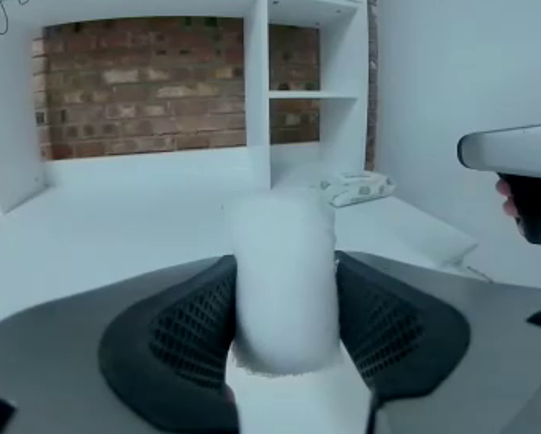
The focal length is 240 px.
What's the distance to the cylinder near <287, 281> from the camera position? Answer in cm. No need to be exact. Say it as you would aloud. Nine centimetres.
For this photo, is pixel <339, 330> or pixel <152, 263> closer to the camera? Pixel <339, 330>.
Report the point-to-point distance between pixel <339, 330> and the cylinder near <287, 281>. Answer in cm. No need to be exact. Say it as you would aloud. Four centimetres.
